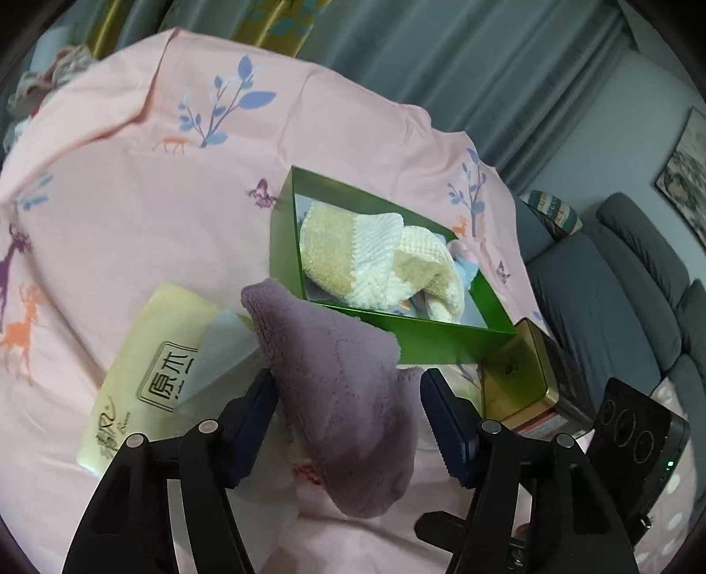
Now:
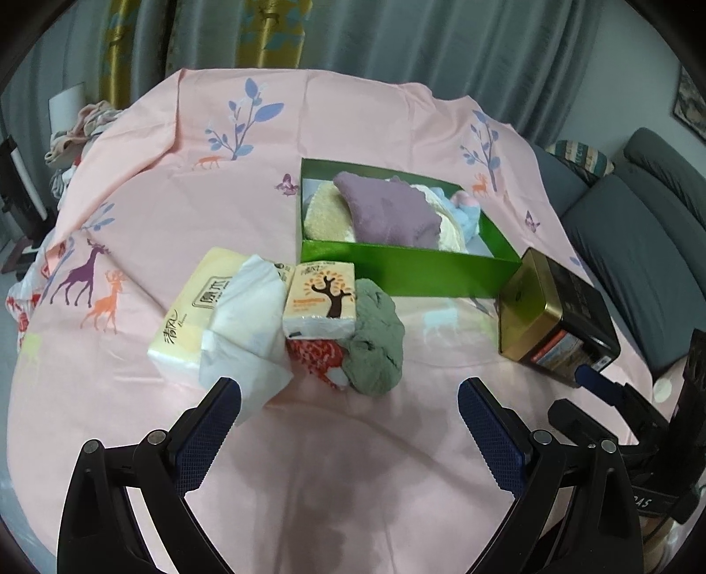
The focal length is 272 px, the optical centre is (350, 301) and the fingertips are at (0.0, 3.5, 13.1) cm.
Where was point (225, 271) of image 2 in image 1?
[185, 334]
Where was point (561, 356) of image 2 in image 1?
[544, 432]
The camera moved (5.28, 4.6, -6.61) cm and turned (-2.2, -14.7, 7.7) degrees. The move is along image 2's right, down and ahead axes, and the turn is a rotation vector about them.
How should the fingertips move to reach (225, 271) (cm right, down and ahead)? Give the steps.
In image 1: (185, 334)
Lens distortion: too large to triangulate
Estimated depth ≈ 20.7 cm
Right of the camera ≈ -10.3 cm
Down from the camera ≈ -2.5 cm
Offset = (right, down, depth) - fingertips = (-10.3, -2.5, 20.7) - (0.0, 3.5, 13.1) = (-10.3, -6.0, 7.6) cm
Would closing now pinch that exact spot? no
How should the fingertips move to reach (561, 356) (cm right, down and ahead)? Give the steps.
In image 1: (544, 432)
Lens distortion: too large to triangulate
Estimated depth ≈ 23.3 cm
Right of the camera ≈ 23.6 cm
Down from the camera ≈ 6.2 cm
Offset = (right, down, depth) - fingertips = (23.6, 6.2, 23.3) - (0.0, 3.5, 13.1) = (23.6, 2.7, 10.2) cm
Would closing now pinch that exact spot? no
